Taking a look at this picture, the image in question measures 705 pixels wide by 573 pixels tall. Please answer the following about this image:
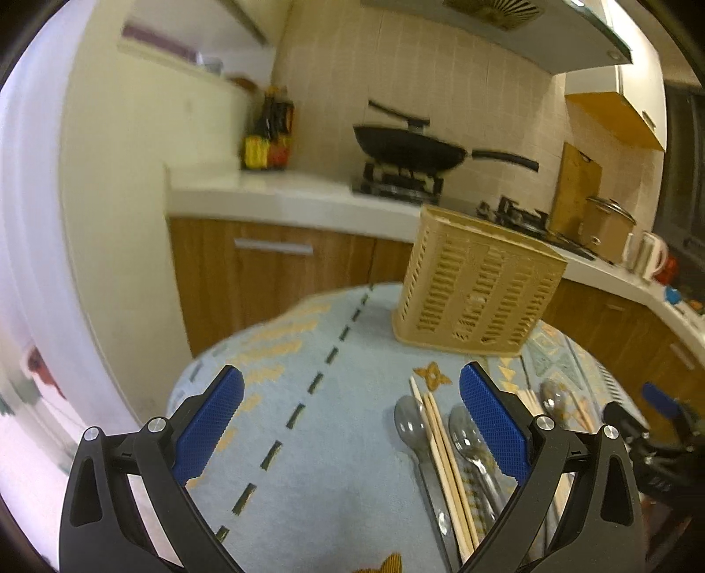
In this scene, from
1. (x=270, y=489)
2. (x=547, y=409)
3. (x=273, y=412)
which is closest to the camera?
(x=270, y=489)

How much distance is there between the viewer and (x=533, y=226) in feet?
2.247

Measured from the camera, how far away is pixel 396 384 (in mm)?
248

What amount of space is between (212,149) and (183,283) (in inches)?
12.86

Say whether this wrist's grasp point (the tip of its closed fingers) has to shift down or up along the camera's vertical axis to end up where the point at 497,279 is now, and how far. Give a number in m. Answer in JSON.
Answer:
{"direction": "up", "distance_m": 0.048}

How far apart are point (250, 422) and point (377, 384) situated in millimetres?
121

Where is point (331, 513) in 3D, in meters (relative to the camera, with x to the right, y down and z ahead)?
(-0.014, 0.144, 0.132)

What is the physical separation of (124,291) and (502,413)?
1.579 feet

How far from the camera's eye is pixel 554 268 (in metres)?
0.246

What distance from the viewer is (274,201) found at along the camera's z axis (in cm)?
41.3

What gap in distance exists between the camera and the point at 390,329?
0.324 meters

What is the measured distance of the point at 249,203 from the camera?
16.25 inches

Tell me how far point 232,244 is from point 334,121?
681mm

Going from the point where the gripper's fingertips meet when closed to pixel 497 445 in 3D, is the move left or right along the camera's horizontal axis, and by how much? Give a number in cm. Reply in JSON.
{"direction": "right", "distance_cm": 4.9}

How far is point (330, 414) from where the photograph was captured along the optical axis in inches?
8.12

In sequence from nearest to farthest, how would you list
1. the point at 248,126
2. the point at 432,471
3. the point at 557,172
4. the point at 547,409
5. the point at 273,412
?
the point at 432,471 < the point at 273,412 < the point at 547,409 < the point at 248,126 < the point at 557,172

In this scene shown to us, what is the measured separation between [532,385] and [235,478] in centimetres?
32.6

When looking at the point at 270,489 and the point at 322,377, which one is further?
the point at 322,377

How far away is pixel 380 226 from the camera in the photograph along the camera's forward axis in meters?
0.436

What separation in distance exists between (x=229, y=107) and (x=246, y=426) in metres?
0.724

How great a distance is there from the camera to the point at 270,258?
0.472 meters

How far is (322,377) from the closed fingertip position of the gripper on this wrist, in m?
0.121

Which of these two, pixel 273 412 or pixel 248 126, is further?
pixel 248 126

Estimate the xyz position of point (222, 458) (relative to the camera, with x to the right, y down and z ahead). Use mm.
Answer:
(-93, 118, 150)

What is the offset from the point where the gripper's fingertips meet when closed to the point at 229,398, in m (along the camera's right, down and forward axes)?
(-0.048, 0.007, -0.039)

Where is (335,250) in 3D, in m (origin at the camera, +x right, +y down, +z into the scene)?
(-0.030, -0.073, 0.467)

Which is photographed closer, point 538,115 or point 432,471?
point 432,471
